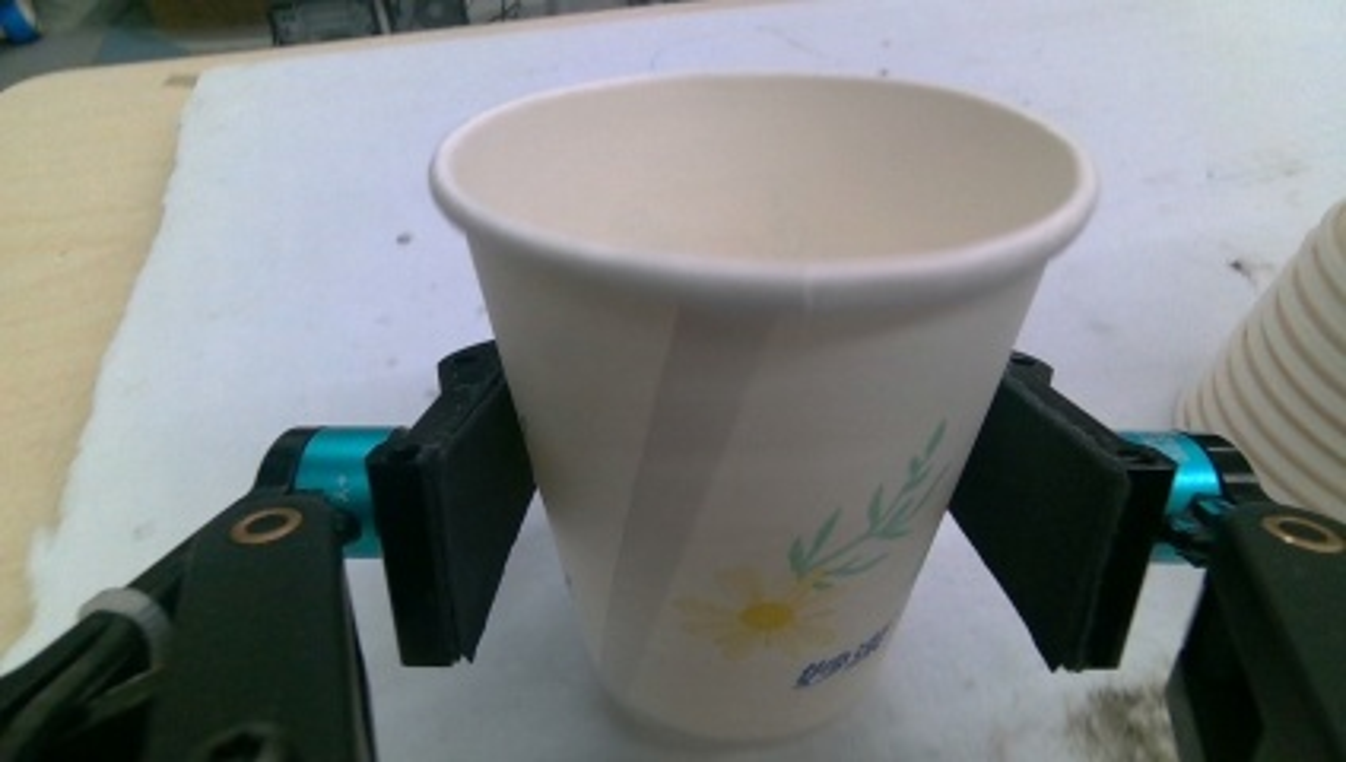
the single paper cup physical width (inches) = 2.3
the single paper cup camera depth (inches) = 2.5
